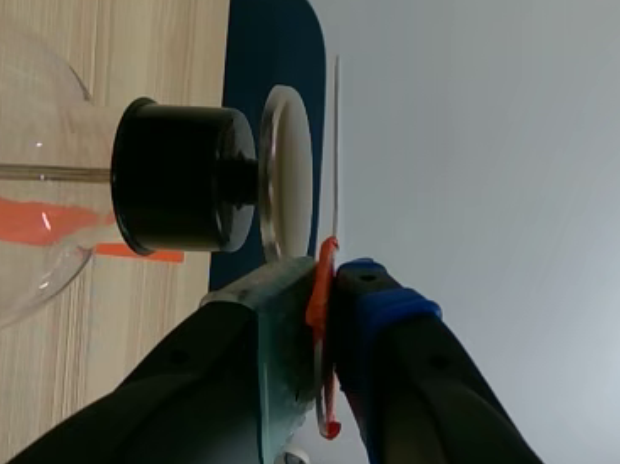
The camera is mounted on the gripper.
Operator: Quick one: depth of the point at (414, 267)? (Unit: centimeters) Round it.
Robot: 148 centimeters
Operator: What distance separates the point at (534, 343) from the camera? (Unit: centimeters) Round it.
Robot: 162 centimeters
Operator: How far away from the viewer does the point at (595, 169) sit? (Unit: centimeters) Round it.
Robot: 122 centimeters
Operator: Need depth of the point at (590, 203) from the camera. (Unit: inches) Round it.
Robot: 50 inches
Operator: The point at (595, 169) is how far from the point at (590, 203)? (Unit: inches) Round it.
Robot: 3 inches
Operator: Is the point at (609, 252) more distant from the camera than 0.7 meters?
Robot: yes
